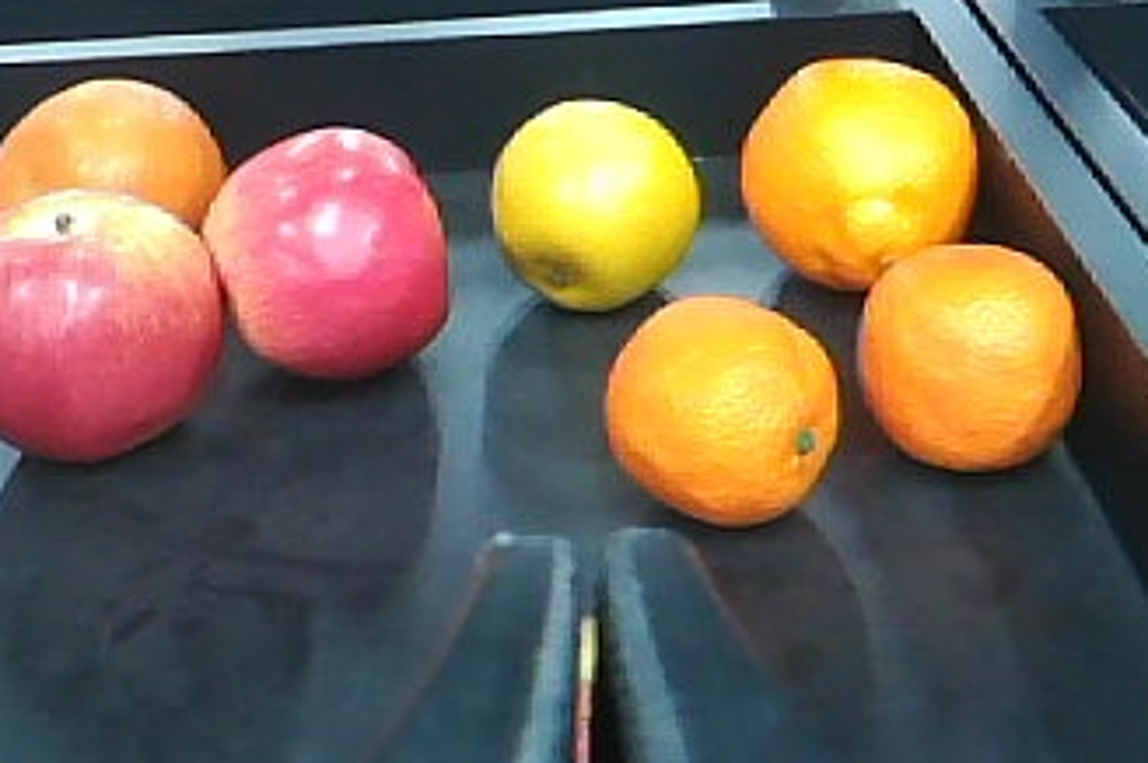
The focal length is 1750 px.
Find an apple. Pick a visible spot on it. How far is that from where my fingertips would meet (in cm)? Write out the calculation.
Where the fingertips would meet: at (591, 676), depth ~ 12.0 cm
Apple: at (78, 295), depth ~ 58.6 cm
Ahead = object depth - fingertip depth = 58.6 - 12.0 = 46.6 cm
Right of the fingertips ~ -17.1 cm
Down from the fingertips ~ -1.1 cm
Straight-line distance = sqrt(ahead**2 + right**2 + down**2) = sqrt(46.6**2 + (-17.1)**2 + (-1.1)**2) = 49.7 cm
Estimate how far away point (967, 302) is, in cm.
56.1
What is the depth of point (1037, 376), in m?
0.553
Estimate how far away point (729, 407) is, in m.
0.534
